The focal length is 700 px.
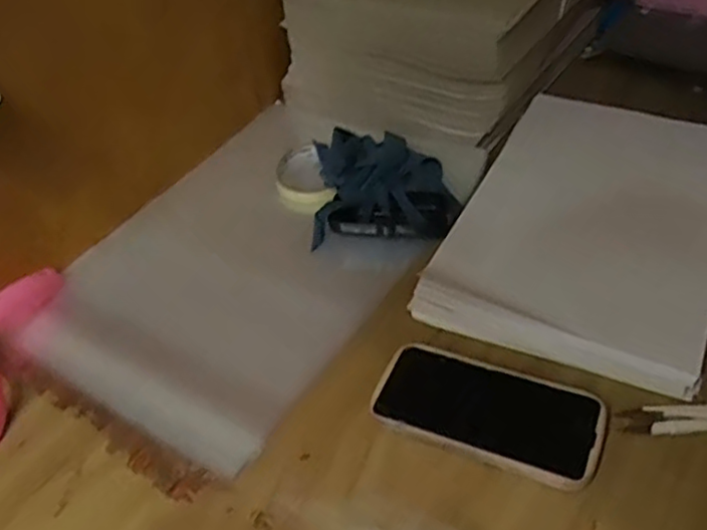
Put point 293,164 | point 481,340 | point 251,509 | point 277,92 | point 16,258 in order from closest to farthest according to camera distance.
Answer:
point 251,509
point 481,340
point 16,258
point 293,164
point 277,92

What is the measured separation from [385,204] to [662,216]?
24.8cm

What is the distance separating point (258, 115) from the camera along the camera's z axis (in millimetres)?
841

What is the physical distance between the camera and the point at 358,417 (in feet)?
1.688

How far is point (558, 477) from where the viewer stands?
462 mm

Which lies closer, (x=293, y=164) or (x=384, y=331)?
(x=384, y=331)

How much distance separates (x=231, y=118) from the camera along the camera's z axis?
807 millimetres

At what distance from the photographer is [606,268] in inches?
23.47

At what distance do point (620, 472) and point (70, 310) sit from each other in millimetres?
468

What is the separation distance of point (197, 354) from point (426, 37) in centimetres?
38.0

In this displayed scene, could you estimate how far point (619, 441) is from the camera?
0.487 m

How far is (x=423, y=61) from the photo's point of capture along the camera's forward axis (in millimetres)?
713

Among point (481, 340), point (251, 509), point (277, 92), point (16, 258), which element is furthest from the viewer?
point (277, 92)

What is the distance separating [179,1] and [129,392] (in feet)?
1.323

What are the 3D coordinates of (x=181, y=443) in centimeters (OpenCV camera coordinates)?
(-12.7, 13.2, 51.6)

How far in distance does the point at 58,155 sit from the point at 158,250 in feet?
0.400

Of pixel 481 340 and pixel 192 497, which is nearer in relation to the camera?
pixel 192 497

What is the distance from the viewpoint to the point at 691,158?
0.702m

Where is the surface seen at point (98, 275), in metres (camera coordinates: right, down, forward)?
(-0.236, 0.010, 0.648)

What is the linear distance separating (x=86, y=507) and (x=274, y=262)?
0.263 meters

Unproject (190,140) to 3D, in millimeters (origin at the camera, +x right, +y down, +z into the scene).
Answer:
(-181, -139, 774)

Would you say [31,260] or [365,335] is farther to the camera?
[31,260]

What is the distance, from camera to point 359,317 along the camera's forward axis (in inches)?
23.47
